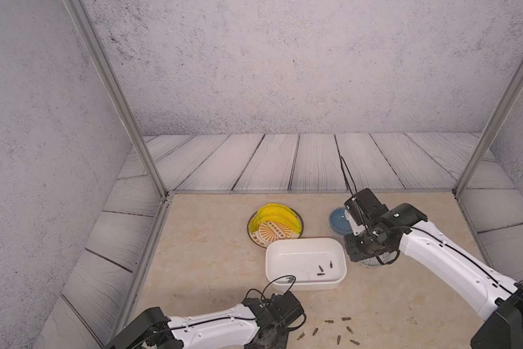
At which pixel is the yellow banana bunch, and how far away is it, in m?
(271, 212), 1.093 m
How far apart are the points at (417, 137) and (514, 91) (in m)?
0.292
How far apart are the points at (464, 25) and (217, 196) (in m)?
0.960
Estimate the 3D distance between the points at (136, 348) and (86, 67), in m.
0.764
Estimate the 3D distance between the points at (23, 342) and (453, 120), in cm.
128.2
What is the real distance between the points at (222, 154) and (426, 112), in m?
0.710
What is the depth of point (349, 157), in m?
1.150
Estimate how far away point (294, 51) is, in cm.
88.0
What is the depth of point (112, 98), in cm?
93.5
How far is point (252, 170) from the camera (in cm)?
119.3
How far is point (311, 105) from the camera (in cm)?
100.2
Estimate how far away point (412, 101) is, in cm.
99.2
